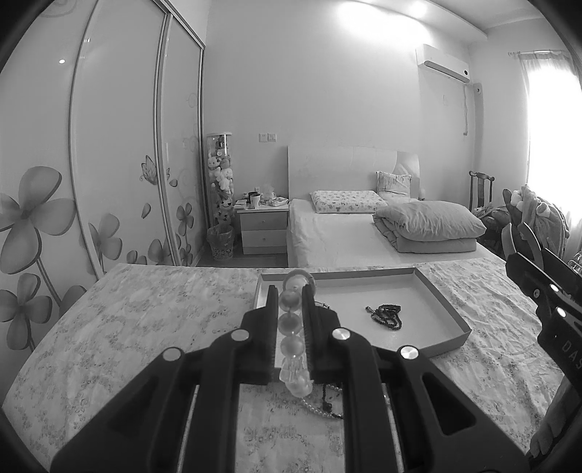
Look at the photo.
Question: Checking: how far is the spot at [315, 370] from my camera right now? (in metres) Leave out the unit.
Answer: 0.06

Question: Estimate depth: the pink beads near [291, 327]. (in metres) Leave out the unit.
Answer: 0.12

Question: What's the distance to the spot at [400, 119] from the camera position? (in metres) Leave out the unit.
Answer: 1.99

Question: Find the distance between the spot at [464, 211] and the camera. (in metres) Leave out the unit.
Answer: 1.16

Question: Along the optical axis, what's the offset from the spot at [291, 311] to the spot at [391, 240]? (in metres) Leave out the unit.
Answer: 1.18

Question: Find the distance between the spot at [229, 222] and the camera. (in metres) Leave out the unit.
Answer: 2.11

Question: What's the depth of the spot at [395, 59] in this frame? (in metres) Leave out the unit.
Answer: 1.71

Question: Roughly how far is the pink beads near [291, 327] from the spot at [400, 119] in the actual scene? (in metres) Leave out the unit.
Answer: 2.60

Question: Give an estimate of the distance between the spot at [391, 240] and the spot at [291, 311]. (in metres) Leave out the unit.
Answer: 1.34

